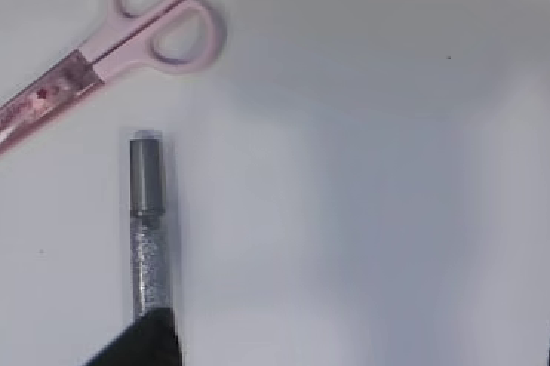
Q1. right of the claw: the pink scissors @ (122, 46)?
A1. no

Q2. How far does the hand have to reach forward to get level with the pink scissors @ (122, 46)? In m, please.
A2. 0.207 metres

